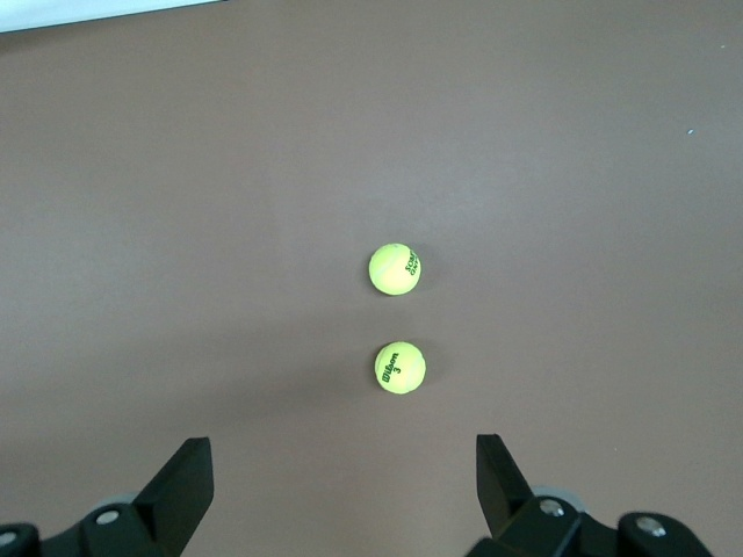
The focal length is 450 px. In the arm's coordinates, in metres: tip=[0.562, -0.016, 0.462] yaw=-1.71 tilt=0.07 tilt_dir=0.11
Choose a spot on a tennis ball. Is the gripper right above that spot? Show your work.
Tennis ball: pixel (396, 263)
Where the gripper would land: (369, 306)
Error right in the image ≈ 0.036 m
Error up in the image ≈ 0.059 m
Image right, in the arm's axes = (cos(yaw), sin(yaw)) = (cos(-1.71), sin(-1.71)) = (-0.139, -0.990)
Image up, in the arm's axes = (-sin(yaw), cos(yaw)) = (0.990, -0.139)
Move = error right × image right + error up × image up = 0.036 × (-0.139, -0.990) + 0.059 × (0.990, -0.139) = (0.053, -0.044) m
Target = tip + move = (0.562, -0.016) + (0.053, -0.044) = (0.615, -0.060) m
Distance to move = √(0.053² + (-0.044)²) = 0.069 m
Lined up (within 0.02 m)? 0.069 ≥ 0.02, so no
